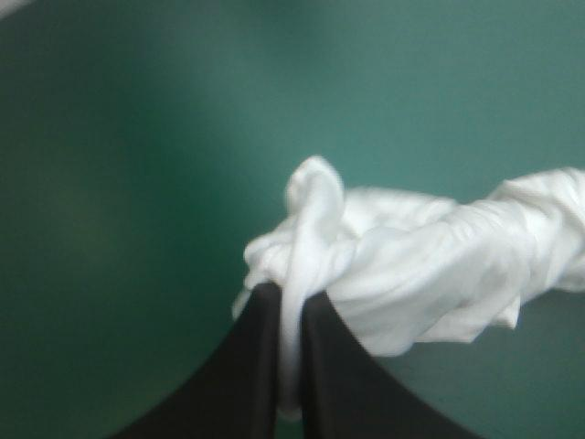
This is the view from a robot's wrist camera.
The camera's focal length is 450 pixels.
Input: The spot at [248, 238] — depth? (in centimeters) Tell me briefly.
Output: 40.9 cm from the camera.
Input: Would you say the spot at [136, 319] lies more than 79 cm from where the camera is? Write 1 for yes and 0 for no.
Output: 0
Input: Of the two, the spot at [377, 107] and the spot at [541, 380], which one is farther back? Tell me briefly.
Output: The spot at [377, 107] is farther.
